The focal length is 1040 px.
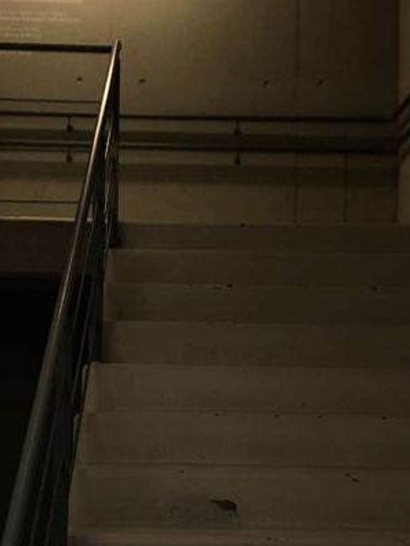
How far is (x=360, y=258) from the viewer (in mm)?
4155

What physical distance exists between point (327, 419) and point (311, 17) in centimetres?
362

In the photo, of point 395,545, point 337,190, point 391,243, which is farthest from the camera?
point 337,190

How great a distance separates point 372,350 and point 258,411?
513 millimetres

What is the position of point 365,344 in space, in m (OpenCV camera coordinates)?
(0.58, 0.26, 3.79)

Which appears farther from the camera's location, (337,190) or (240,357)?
(337,190)

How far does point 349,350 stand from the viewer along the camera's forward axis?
12.3 ft

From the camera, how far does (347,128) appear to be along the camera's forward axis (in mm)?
6308

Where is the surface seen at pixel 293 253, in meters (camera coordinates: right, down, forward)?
(0.36, -0.08, 4.19)

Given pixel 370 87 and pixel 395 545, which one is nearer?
pixel 395 545

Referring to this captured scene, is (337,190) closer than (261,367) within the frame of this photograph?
No

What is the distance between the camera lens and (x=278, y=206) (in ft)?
20.5

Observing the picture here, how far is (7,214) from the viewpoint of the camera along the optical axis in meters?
6.14

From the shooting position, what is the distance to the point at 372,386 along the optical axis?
355cm

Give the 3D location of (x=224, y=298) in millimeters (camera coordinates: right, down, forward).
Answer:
(74, 98, 3942)

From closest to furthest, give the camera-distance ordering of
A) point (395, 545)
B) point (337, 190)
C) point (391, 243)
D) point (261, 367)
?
point (395, 545)
point (261, 367)
point (391, 243)
point (337, 190)

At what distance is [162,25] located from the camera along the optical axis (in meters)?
6.32

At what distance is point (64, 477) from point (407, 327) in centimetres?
158

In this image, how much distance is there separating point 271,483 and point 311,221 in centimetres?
325

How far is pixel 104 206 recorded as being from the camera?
380cm

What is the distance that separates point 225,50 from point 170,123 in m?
0.56

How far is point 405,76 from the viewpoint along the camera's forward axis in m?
6.11

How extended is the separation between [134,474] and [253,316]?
0.98 metres
